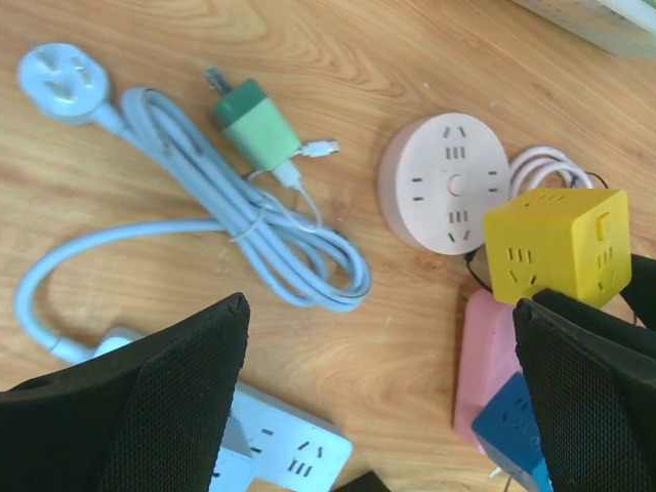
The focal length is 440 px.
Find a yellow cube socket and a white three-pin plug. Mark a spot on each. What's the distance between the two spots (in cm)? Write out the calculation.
Yellow cube socket: pixel (557, 244), depth ≈ 22.6 cm
White three-pin plug: pixel (62, 82), depth ≈ 21.2 cm
Offset across the image ≈ 25.8 cm
Depth offset = 22.6 − 21.2 = 1.4 cm
Total distance = √(offset across the image² + depth offset²) = √(25.8² + 1.4²) = 25.8 cm
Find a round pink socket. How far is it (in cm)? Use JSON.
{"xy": [443, 182], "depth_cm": 31.0}
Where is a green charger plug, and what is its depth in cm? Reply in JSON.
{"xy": [258, 129], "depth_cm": 23.7}
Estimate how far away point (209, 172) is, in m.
0.23
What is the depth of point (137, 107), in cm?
21.1
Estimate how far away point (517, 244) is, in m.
0.25
